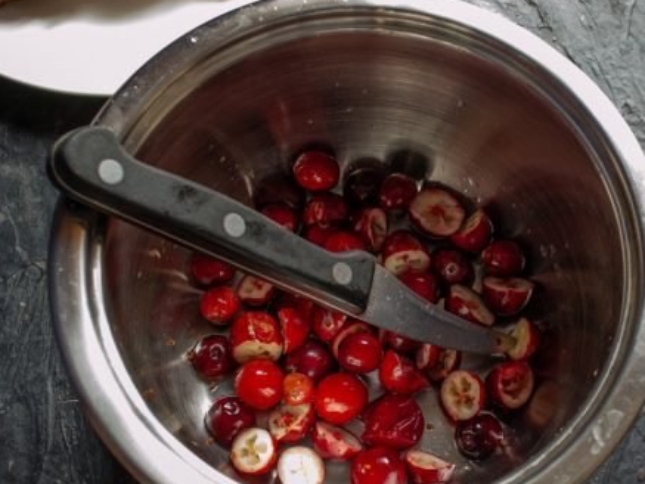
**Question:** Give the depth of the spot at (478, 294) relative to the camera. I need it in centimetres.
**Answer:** 51.1 centimeters.

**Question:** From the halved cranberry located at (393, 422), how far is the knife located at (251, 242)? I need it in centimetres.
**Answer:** 12.0 centimeters.

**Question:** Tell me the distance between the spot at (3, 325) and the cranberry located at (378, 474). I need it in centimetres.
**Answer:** 17.0 centimeters.

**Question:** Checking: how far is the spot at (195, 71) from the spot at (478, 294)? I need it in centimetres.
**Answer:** 15.1 centimeters.

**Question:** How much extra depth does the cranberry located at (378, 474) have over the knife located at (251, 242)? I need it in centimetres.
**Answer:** 7.0 centimeters.

